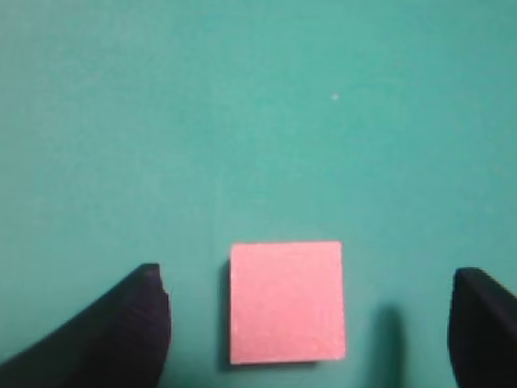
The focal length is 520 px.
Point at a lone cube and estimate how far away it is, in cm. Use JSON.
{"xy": [287, 301], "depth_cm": 14.5}
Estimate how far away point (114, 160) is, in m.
0.181
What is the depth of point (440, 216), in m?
0.185
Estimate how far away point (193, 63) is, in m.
0.191
